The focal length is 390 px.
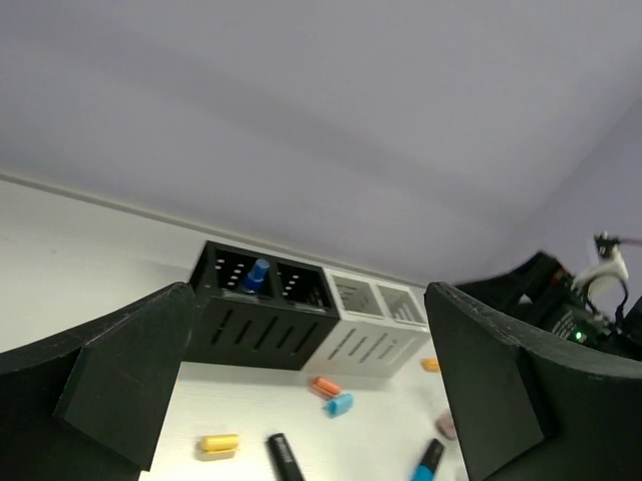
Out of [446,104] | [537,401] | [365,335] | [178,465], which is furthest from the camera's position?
[446,104]

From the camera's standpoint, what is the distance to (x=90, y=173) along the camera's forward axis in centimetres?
67.7

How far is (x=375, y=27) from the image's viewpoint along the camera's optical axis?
0.637 meters

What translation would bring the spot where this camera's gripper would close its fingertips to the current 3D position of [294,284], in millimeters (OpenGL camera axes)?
(-40, -43, -460)

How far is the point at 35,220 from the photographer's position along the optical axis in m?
0.572

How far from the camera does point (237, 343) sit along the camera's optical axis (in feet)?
1.708

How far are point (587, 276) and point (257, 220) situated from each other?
59.7 centimetres

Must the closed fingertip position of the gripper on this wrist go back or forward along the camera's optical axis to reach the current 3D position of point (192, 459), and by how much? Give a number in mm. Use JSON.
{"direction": "forward", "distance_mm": 281}

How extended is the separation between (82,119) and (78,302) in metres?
0.304

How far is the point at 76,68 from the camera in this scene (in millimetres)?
575

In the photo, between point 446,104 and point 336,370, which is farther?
point 446,104

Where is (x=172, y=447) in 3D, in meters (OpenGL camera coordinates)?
(-0.167, -0.222, -0.428)

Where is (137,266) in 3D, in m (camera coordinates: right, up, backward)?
(-0.288, -0.031, -0.605)

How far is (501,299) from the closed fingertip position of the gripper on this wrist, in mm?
315

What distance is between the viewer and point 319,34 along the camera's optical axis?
2.047 ft

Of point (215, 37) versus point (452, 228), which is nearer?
point (215, 37)

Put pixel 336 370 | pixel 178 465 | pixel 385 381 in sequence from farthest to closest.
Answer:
pixel 385 381 > pixel 336 370 > pixel 178 465

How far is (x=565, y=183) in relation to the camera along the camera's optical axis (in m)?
0.947

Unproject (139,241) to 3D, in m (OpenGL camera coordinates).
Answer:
(-0.306, 0.008, -0.650)

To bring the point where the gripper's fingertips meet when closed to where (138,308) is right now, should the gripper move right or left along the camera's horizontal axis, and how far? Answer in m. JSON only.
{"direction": "left", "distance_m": 0.048}

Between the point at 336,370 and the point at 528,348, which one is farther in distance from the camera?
the point at 336,370

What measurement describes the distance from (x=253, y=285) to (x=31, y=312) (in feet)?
0.867

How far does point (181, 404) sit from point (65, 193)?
17.02 inches

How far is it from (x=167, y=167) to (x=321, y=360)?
1.421 feet

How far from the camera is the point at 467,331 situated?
0.357ft

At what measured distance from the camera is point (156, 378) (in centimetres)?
12.0

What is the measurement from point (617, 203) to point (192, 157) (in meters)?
0.880
